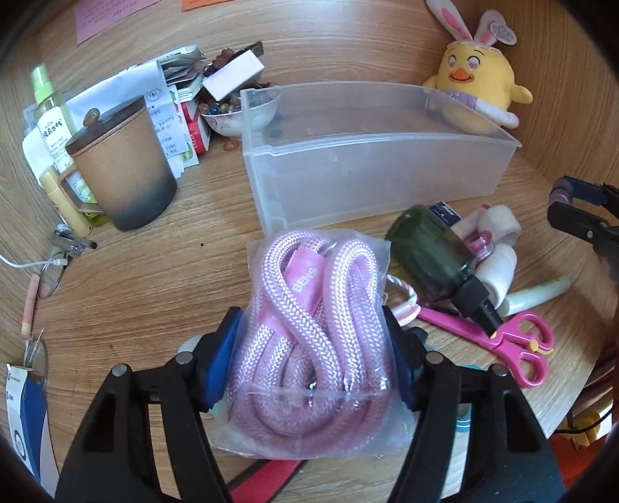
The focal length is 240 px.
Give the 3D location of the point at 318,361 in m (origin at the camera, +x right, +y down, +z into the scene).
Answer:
(0.004, 0.043, 0.086)

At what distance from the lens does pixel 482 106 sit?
225mm

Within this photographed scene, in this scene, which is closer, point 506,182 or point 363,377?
point 363,377

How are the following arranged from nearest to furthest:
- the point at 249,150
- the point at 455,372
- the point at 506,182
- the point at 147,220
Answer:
the point at 455,372 < the point at 249,150 < the point at 147,220 < the point at 506,182

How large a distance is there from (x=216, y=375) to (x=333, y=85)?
0.28 metres

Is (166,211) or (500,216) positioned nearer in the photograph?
(500,216)

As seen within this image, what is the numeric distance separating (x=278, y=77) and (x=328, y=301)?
0.35 meters

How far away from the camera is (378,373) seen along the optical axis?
0.267ft

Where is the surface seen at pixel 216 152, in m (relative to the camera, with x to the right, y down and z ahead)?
(-0.121, -0.128, 0.274)

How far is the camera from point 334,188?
0.500 ft

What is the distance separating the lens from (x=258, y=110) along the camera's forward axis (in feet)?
0.77

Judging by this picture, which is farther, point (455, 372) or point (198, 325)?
point (198, 325)

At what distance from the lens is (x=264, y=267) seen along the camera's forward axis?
0.11m

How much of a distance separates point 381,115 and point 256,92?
16.1 centimetres

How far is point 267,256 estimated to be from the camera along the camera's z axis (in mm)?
114

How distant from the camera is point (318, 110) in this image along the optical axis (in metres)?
0.25

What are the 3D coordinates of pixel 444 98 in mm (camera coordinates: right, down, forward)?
(179, -202, 231)

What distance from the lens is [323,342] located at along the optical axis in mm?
90

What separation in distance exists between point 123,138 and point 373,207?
0.21 m

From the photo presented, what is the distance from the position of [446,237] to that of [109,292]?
261mm

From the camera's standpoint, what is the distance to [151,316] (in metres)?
0.14

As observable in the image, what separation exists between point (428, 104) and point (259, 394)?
1.210 ft

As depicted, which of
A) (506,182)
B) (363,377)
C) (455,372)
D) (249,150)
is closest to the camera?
(455,372)
